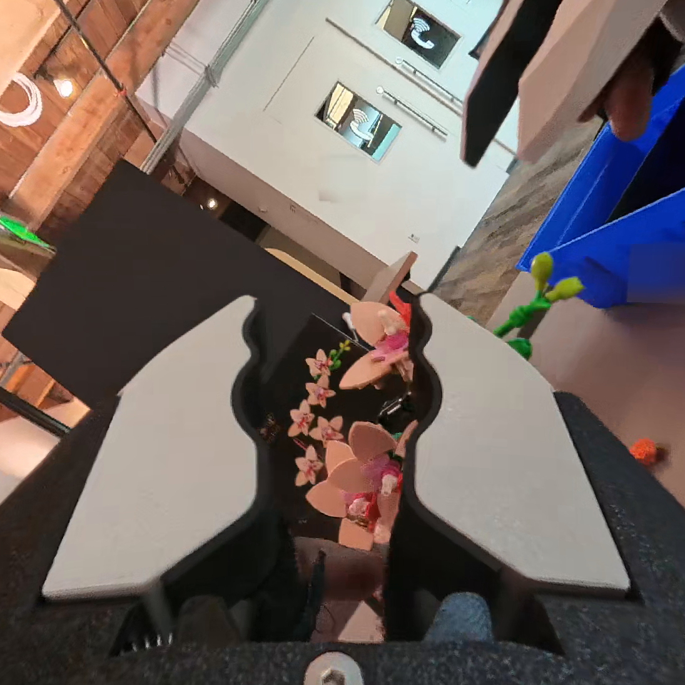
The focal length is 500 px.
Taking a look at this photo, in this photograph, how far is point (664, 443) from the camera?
0.369 metres

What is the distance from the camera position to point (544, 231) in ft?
1.877

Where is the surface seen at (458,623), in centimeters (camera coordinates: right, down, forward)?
(1.3, 3.2, 5.8)

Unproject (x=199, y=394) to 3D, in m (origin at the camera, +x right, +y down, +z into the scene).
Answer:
(-0.027, 0.010, 0.093)

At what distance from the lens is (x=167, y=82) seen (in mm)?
4665

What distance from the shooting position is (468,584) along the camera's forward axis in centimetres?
6.8

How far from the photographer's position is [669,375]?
0.406 m

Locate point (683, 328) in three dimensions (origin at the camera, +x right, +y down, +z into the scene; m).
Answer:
(0.284, -0.012, 0.425)

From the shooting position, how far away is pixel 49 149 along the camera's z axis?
4.004m

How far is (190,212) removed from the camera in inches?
25.09

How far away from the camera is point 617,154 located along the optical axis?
580 millimetres

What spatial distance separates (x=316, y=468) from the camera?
49.5 centimetres
